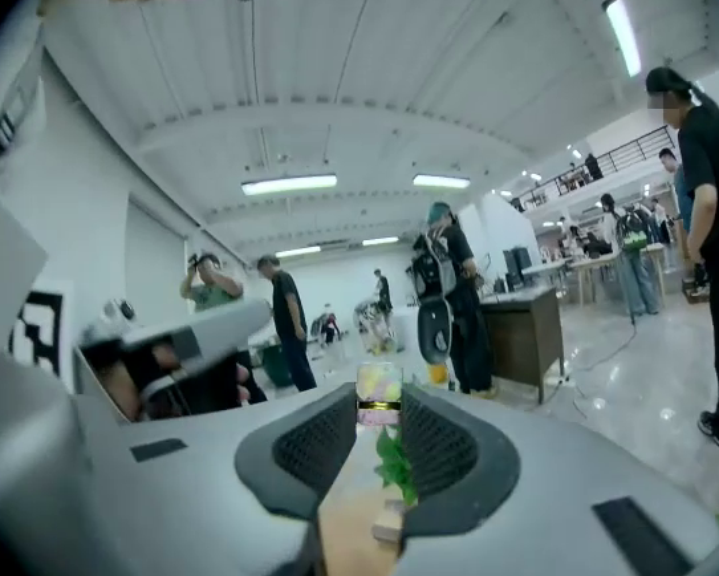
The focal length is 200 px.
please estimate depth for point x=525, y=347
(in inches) around 42 in
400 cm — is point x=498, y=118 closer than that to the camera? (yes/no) yes
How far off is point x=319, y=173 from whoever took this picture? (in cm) around 267 cm
